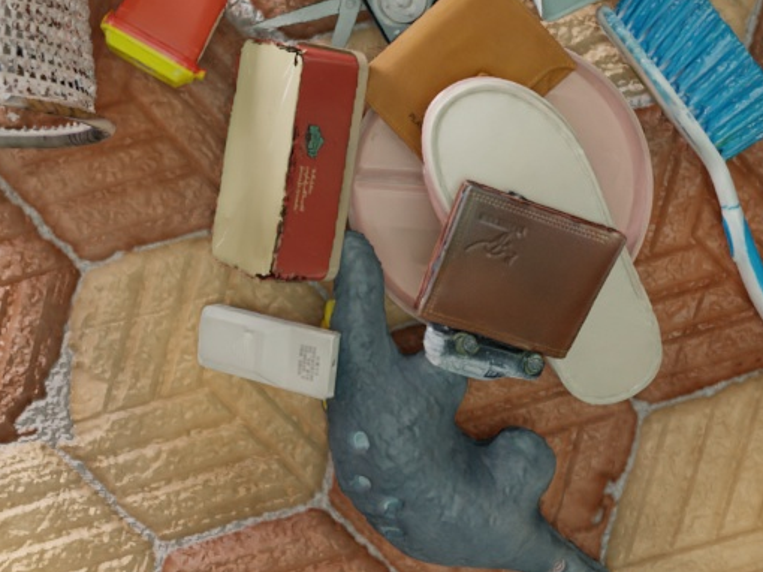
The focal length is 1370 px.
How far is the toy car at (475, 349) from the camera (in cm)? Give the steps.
Edge pixels: (423, 338), (541, 374)
Real span across the view ≈ 8.8 cm
Span in the image = √((541 − 423)² + (374 − 338)²) = 123 px
Depth = focal length × real span ÷ span in the image = 1370 × 8.8 ÷ 123 = 98.0 cm
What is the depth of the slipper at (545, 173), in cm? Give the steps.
Edge pixels: (446, 88), (654, 379)
Real span across the view ≈ 25.7 cm
Span in the image = √((654 − 446)² + (379 − 88)²) = 358 px
Depth = focal length × real span ÷ span in the image = 1370 × 25.7 ÷ 358 = 98.3 cm
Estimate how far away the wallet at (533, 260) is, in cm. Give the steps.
Edge pixels: (438, 247), (595, 300)
Real span across the view ≈ 11.5 cm
Span in the image = √((595 − 438)² + (300 − 247)²) = 166 px
Depth = focal length × real span ÷ span in the image = 1370 × 11.5 ÷ 166 = 94.9 cm
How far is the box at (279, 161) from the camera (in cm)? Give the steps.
Edge pixels: (307, 44), (271, 279)
Real span across the view ≈ 17.0 cm
Span in the image = √((307 − 271)² + (279 − 44)²) = 238 px
Depth = focal length × real span ÷ span in the image = 1370 × 17.0 ÷ 238 = 97.9 cm
